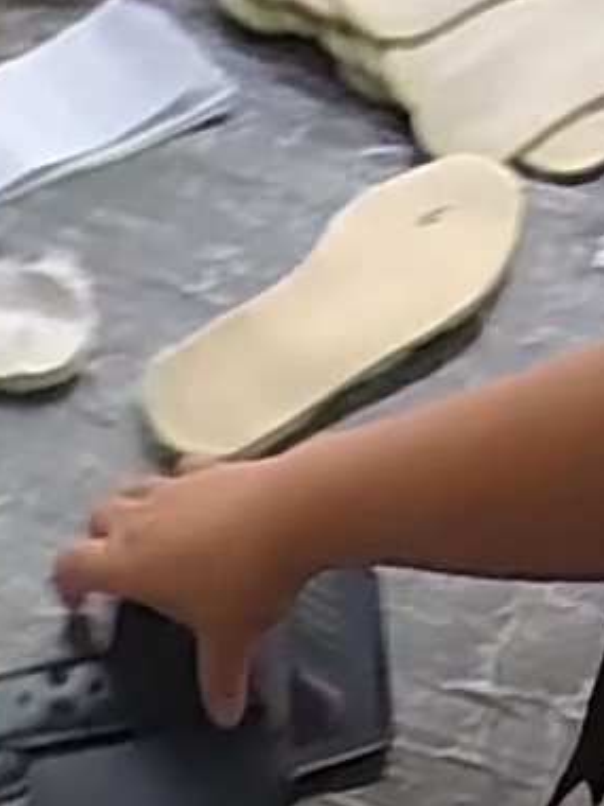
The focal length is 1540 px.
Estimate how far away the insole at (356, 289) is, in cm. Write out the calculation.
Endpoints: (149, 430), (522, 183)
Actual size ≈ 24.1 cm
Apparent size = √((522 - 149)² + (430 - 183)²) = 447 px
Depth = focal length · actual size / apparent size = 1540 · 24.1 / 447 = 83.0 cm
